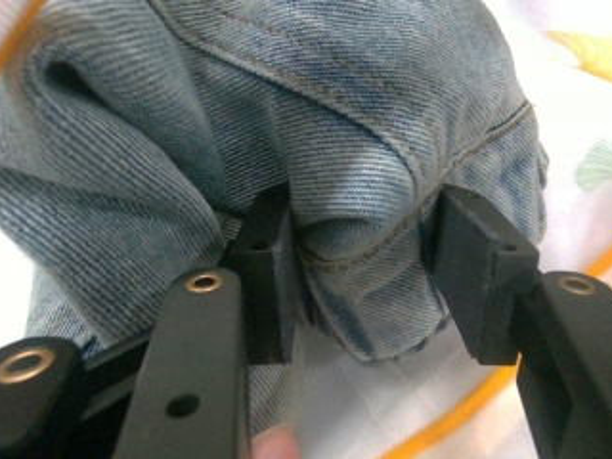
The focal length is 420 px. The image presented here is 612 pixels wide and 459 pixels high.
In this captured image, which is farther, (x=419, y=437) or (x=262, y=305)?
(x=419, y=437)

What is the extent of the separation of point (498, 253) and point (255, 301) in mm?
46

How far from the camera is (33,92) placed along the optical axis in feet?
0.237

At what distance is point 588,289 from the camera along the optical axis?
0.067 meters

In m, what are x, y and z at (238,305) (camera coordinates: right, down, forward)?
(-0.011, 0.012, 0.067)

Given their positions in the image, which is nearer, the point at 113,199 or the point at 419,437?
the point at 113,199

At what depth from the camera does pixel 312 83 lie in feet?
0.291

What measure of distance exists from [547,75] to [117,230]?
236mm

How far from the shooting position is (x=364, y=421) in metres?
0.134

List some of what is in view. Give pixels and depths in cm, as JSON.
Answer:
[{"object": "denim garment", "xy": [318, 115], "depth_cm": 9.1}]

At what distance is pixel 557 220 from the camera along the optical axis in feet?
0.563

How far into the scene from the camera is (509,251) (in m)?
0.072

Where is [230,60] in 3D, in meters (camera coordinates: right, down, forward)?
(-0.016, -0.036, 0.090)

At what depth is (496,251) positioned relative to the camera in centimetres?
7.3

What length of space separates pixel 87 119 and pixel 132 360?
1.70 inches

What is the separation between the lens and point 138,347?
69 millimetres

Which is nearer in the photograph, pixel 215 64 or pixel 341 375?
pixel 215 64

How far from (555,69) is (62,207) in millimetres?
249
